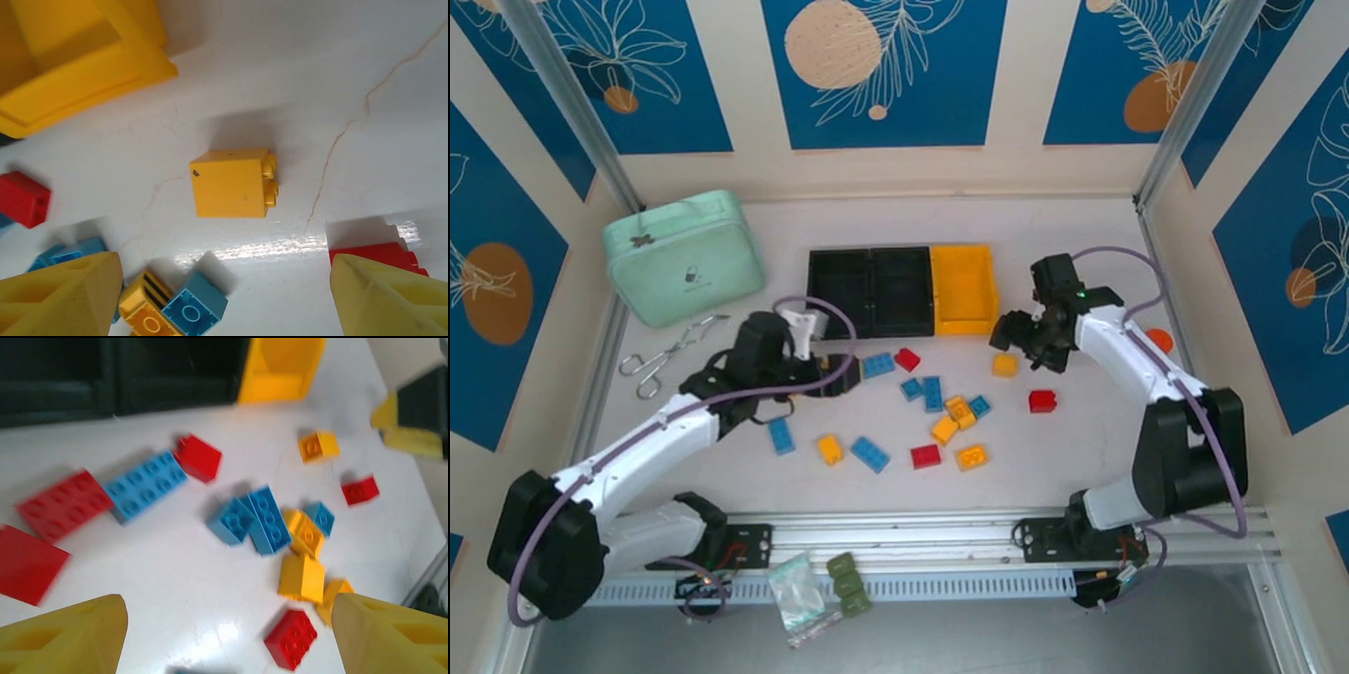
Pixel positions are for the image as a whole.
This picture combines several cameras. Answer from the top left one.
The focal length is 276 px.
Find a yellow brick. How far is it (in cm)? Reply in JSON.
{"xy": [231, 183], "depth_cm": 14.2}
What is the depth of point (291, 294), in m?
0.184
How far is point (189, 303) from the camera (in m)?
0.184
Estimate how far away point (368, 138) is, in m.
0.147
